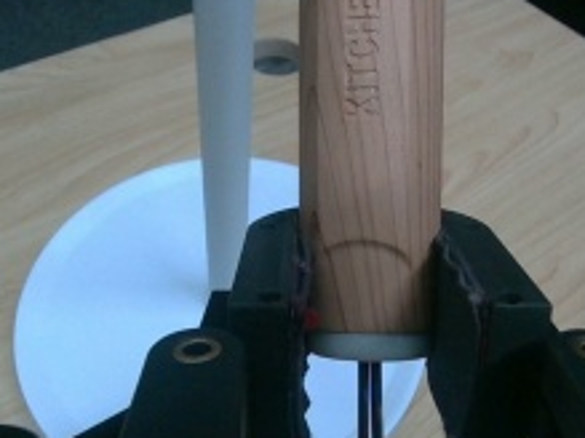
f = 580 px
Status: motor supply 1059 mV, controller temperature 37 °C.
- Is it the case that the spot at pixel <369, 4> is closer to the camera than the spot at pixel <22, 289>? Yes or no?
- Yes.
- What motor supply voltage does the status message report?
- The status message reports a motor supply of 1059 mV.
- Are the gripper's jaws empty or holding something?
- Holding something
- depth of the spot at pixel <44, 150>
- ~376mm.
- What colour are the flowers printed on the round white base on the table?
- There are no flowers on it; the round white base is plain.
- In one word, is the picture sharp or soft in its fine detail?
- Soft
